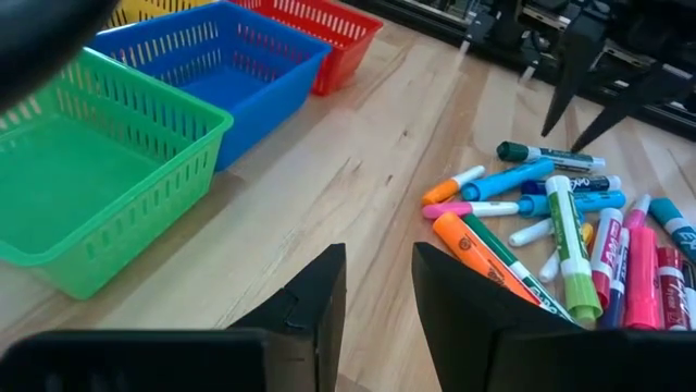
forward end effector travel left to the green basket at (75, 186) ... 95 millimeters.
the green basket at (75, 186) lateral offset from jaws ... 169 millimeters to the left.
